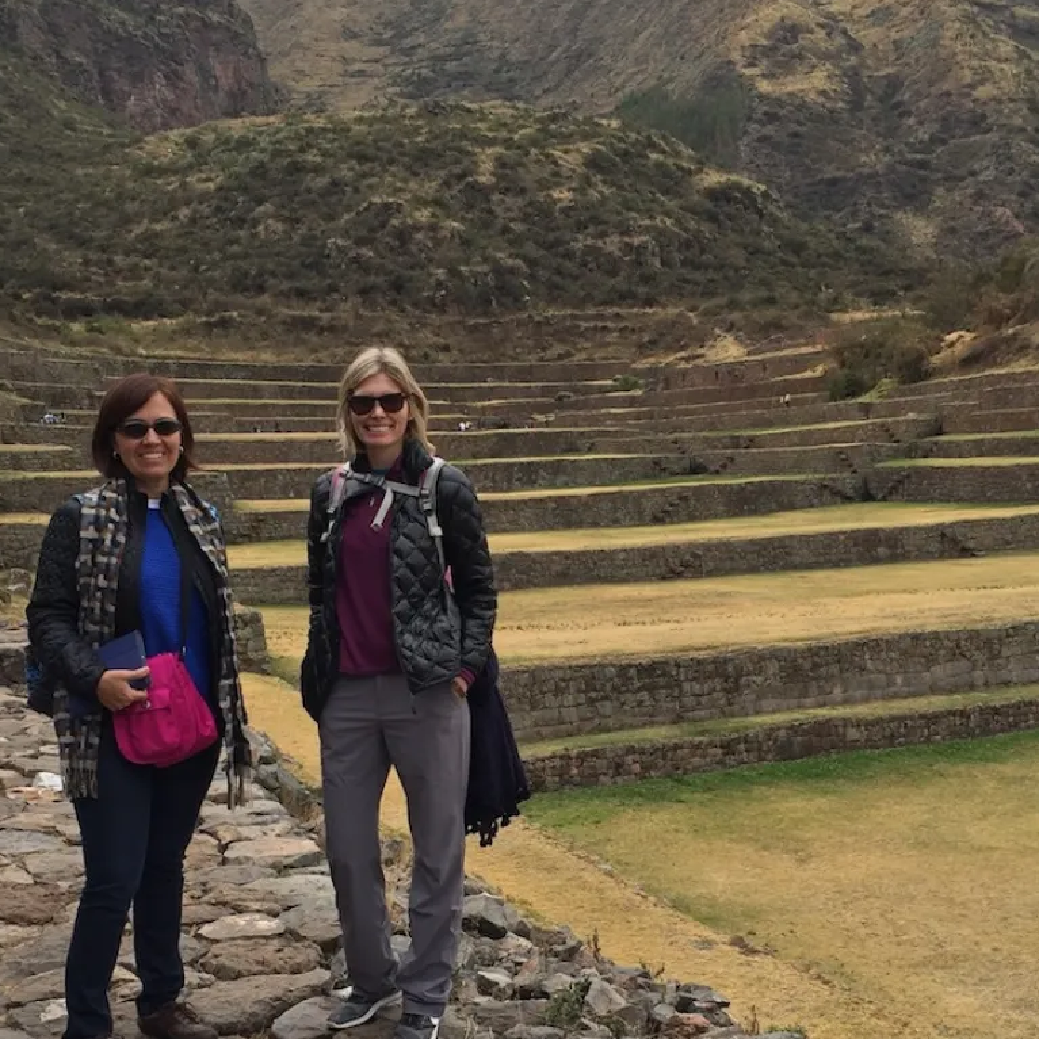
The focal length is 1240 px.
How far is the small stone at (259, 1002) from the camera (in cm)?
375.8
